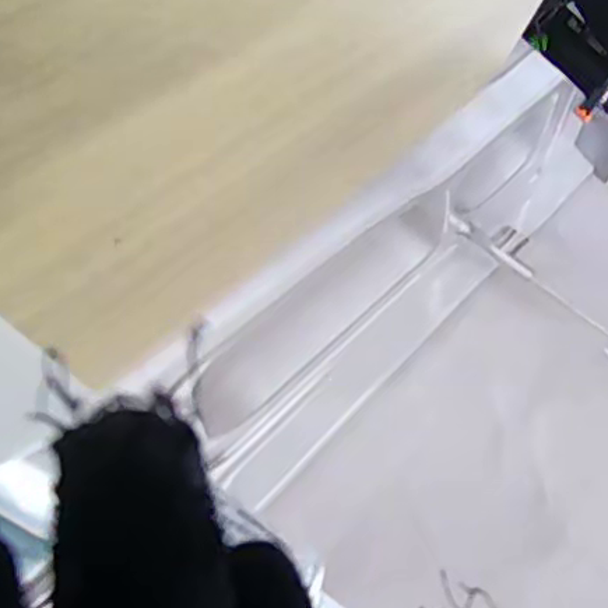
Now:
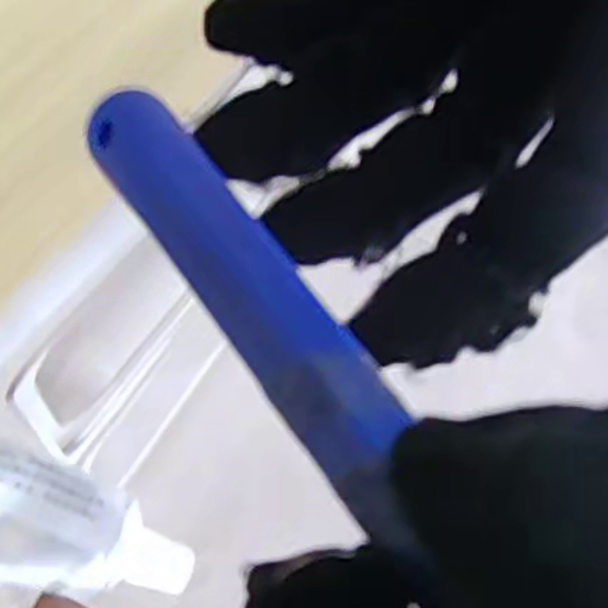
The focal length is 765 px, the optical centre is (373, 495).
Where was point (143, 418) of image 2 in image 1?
[280, 459]
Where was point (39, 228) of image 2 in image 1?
[225, 265]
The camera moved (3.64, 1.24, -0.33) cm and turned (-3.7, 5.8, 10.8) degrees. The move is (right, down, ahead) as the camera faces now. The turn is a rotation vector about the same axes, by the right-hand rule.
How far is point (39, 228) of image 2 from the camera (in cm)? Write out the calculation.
Same point in image 1: (225, 265)
Lens distortion: small
With the camera's turn undone = (225, 265) rotated by (3.7, -5.8, -10.8) degrees = (91, 244)
Shift in x = 91 − 39 = 52 px
Pixels from centre = 91 − 373 = -282 px
Depth = (focal length × move right − pixels from centre × move ahead) / shift = (765 × 3.64 − (-282) × (-0.33)) / 52 = (2784.6 − 93.06) / 52 = 2691.54 / 52 = 51.8 cm
